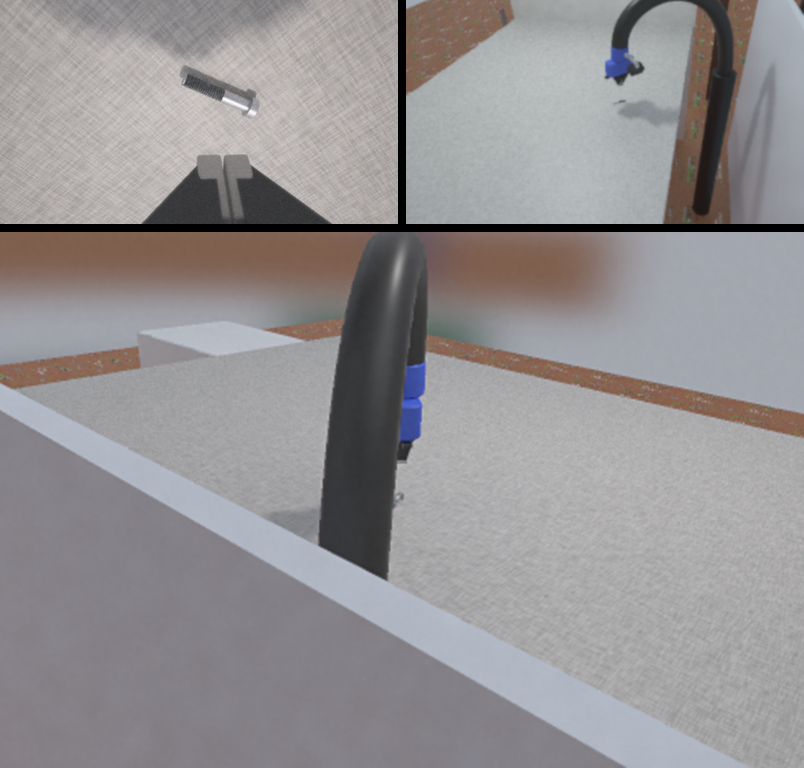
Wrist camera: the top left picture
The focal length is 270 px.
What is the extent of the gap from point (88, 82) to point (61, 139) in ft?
0.146

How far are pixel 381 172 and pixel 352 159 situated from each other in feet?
0.091

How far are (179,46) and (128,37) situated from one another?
0.028 meters

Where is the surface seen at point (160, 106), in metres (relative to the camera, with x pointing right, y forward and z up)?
(-0.023, 0.165, 0.004)

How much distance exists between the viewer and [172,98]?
0.533ft

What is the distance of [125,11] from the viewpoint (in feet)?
0.454

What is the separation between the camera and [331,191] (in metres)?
0.206

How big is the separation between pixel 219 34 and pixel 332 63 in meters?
0.069

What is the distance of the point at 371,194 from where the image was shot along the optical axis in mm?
210

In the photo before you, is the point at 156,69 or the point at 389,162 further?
the point at 389,162

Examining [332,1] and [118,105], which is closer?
[332,1]

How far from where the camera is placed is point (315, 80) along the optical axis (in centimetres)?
16.2

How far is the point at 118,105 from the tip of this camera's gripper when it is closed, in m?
0.090

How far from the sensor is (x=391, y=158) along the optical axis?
0.635 feet

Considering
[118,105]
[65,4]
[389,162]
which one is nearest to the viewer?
[65,4]

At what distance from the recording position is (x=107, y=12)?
0.138 meters

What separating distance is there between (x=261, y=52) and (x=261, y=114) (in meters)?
0.040

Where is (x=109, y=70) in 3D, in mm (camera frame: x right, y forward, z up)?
(-50, 153, 23)

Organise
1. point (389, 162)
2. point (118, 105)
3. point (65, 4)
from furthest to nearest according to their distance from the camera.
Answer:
point (389, 162)
point (118, 105)
point (65, 4)

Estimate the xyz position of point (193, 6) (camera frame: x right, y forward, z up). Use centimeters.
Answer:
(-0.3, 13.9, 5.3)

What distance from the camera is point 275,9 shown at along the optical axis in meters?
0.141

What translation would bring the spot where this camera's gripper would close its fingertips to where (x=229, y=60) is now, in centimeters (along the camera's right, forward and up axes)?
(0.9, 5.5, 5.1)

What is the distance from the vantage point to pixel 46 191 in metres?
0.193

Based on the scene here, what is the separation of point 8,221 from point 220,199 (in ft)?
0.674

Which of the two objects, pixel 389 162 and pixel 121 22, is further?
pixel 389 162

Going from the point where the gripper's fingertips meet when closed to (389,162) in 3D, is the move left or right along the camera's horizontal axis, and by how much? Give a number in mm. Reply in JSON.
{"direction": "right", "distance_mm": 128}
